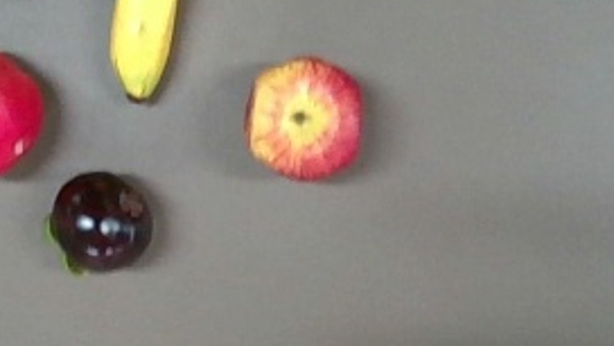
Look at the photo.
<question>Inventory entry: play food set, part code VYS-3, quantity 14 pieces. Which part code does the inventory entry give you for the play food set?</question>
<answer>The part code for the play food set is VYS-3.</answer>
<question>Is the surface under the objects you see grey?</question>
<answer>Yes, the surface is grey.</answer>
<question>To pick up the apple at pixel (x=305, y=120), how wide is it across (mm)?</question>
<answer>62</answer>
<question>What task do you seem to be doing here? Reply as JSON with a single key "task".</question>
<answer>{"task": "picking up or sorting fruit on a grey surface"}</answer>
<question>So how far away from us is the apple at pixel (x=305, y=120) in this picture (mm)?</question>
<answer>479</answer>
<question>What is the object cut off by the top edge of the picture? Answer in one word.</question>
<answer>Banana</answer>
